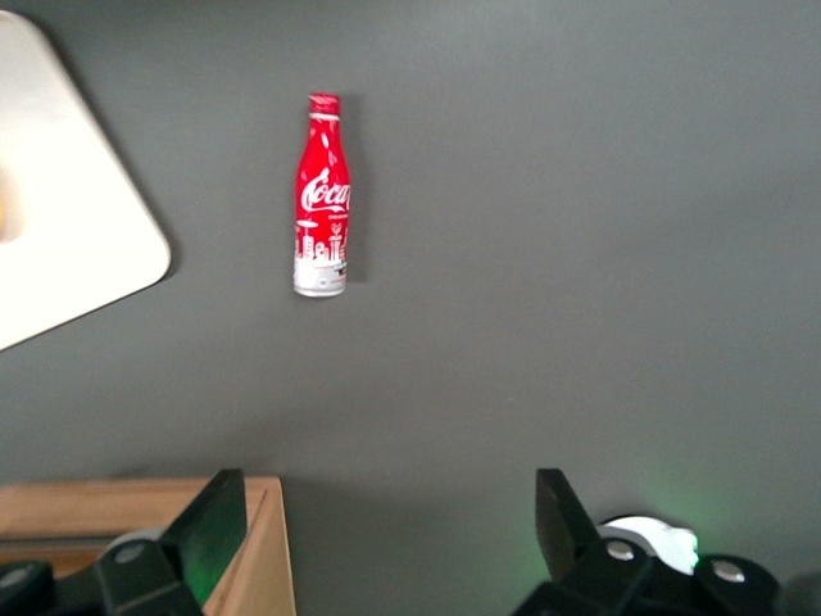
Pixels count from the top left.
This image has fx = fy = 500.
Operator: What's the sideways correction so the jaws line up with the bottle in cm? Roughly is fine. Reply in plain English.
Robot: Compared with the fingertips, the bottle sits off to the side by 7 centimeters left.
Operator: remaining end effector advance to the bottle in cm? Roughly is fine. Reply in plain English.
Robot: Along the gripper's pointing direction, the bottle lies ahead of the fingertips by 31 centimeters.
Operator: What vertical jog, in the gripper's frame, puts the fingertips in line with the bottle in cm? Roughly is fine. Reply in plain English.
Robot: From the hand camera's perspective, the bottle is offset from the gripper centerline by 13 centimeters up.
